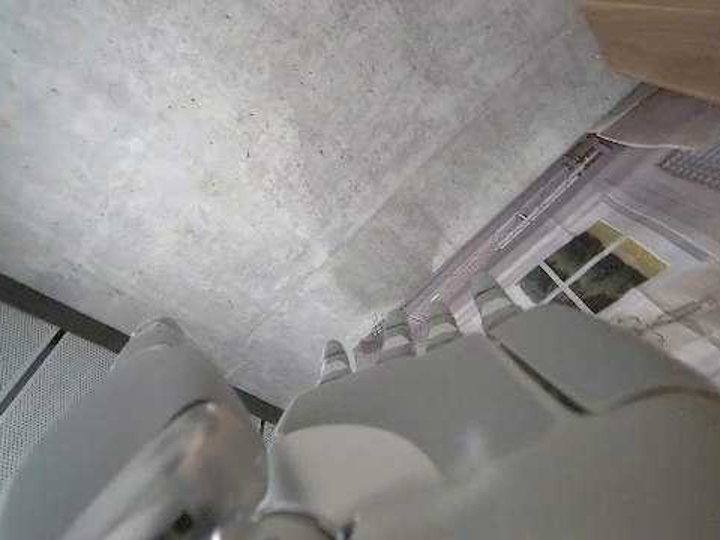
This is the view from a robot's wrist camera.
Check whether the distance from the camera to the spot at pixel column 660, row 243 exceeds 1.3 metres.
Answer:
no
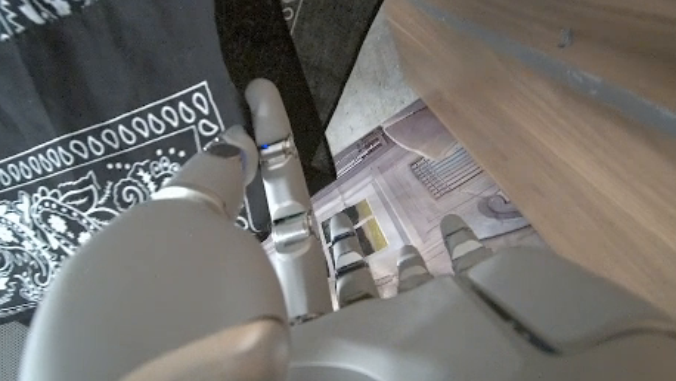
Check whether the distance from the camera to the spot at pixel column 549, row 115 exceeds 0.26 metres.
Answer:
yes
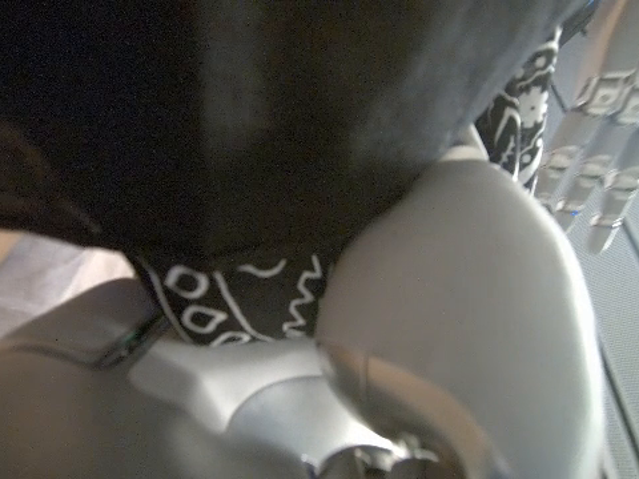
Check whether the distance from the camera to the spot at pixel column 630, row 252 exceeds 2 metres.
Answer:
no
